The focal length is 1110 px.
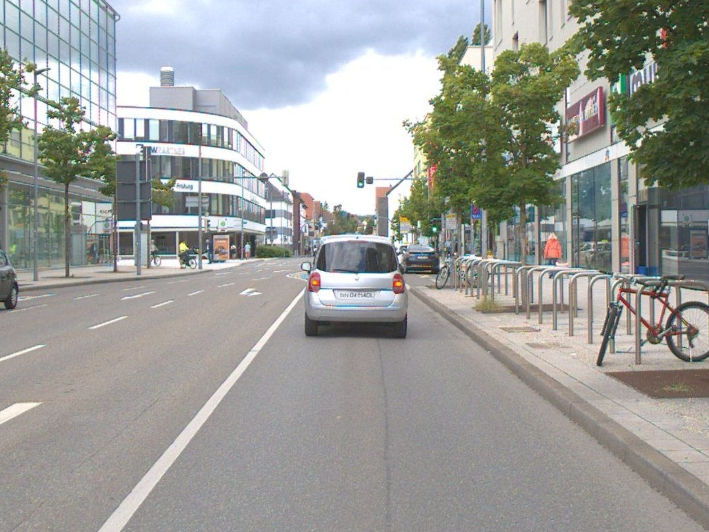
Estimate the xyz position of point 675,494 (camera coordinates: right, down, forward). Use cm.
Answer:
(198, 134, 689)

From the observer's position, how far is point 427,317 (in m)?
23.2

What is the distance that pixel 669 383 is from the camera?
11.0 metres

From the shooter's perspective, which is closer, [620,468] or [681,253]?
[620,468]

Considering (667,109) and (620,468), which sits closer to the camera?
(620,468)

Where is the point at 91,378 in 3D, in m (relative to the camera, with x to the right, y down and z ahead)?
(-2.97, 1.21, 12.65)

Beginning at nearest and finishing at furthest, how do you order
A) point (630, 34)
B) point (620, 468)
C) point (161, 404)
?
point (620, 468), point (161, 404), point (630, 34)

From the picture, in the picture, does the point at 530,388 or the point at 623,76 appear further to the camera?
the point at 530,388

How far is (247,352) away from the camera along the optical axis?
15509 mm

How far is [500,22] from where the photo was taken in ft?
212

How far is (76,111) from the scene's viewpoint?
49.2 m

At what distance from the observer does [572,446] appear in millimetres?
8671

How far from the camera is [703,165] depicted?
1132 cm

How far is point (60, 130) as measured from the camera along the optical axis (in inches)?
1921

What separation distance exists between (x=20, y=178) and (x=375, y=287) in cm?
3606

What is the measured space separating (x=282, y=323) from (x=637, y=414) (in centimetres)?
1230

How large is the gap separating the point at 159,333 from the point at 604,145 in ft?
72.6

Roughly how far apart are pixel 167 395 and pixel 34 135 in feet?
116

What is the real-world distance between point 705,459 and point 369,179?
69.3 meters

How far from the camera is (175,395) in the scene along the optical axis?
11278 mm

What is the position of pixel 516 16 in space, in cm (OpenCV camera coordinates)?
(829, -1220, 5680)

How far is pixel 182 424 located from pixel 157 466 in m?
1.82

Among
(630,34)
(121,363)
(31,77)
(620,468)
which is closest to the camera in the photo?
(620,468)
